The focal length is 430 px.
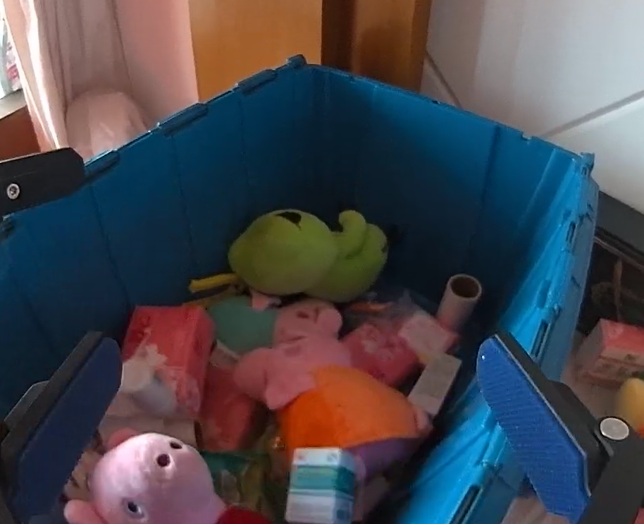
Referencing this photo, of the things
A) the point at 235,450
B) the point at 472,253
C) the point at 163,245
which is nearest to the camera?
the point at 235,450

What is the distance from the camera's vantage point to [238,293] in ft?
1.858

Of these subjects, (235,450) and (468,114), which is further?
(468,114)

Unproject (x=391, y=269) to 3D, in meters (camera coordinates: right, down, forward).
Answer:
(0.106, 0.012, 0.663)

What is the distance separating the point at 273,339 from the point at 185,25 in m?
0.905

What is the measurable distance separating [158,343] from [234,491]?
0.158 meters

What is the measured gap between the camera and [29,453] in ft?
0.209

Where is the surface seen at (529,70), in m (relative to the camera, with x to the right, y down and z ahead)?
(0.315, -0.274, 0.553)

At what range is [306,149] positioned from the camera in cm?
61.0

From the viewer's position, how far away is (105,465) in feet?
0.759

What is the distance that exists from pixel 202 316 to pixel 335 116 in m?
0.323

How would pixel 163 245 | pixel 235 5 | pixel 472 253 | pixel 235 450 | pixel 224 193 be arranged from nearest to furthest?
pixel 235 450, pixel 163 245, pixel 224 193, pixel 472 253, pixel 235 5

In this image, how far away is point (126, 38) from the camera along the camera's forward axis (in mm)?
1194

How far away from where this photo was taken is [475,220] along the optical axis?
53.5 centimetres

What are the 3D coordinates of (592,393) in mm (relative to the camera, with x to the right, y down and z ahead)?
(394, 203, 529)

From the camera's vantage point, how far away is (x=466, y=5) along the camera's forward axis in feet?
1.796

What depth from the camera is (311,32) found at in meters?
0.570

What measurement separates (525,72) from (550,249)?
1.202 feet

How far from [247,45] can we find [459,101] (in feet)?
1.206

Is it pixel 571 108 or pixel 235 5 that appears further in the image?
pixel 235 5

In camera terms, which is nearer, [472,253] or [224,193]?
[224,193]

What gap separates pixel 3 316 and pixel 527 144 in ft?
1.858

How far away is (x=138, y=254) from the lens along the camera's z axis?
1.438 ft
